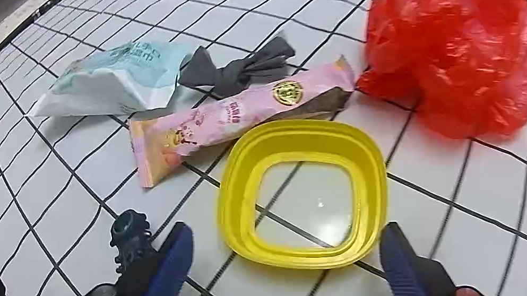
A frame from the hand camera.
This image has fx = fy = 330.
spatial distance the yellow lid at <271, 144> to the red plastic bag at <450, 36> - 10 centimetres.
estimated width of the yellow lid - 8 centimetres.
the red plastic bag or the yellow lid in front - The red plastic bag.
